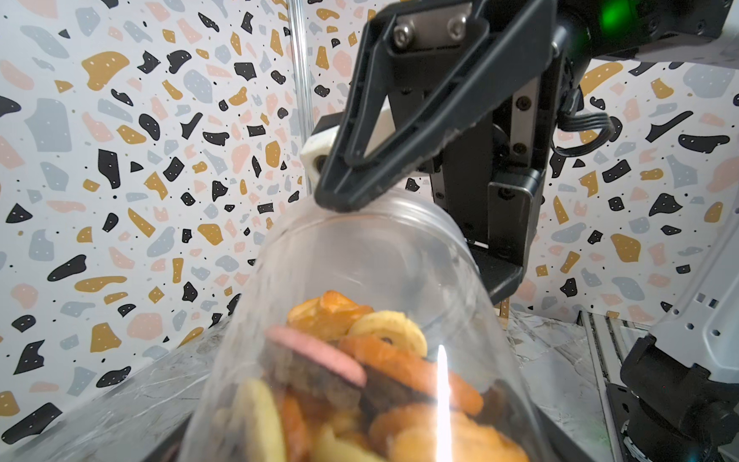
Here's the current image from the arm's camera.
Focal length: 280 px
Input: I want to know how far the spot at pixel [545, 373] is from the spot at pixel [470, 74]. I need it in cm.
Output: Estimated: 55.5 cm.
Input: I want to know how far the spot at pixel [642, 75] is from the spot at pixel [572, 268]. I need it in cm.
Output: Estimated: 35.3 cm.
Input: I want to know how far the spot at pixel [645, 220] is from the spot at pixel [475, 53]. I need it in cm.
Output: Estimated: 66.9 cm.
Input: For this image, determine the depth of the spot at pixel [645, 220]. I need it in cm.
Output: Depth: 53.9 cm.
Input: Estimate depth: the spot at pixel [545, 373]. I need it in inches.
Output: The depth is 19.0 in.
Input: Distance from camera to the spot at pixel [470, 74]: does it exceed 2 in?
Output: yes
